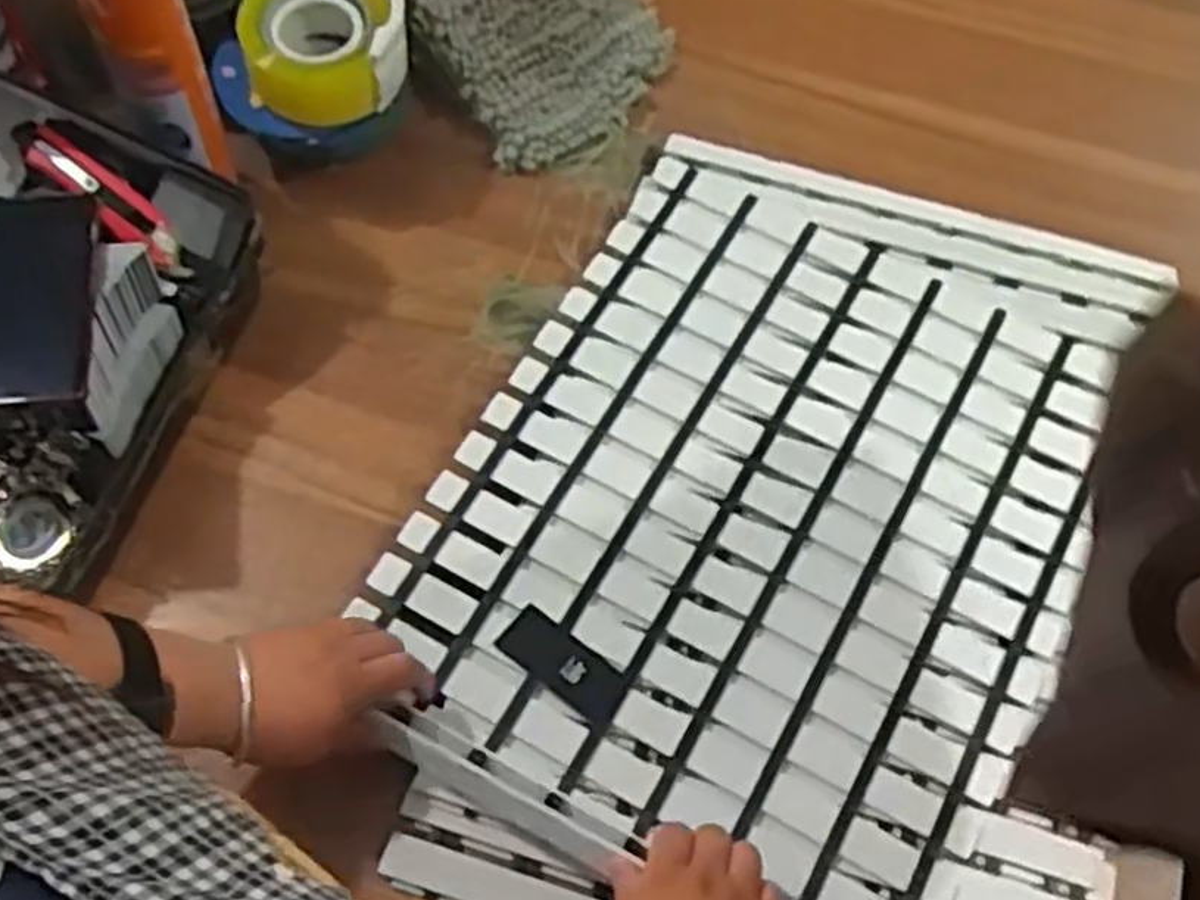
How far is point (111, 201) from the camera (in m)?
0.773
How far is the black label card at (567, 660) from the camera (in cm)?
72.3
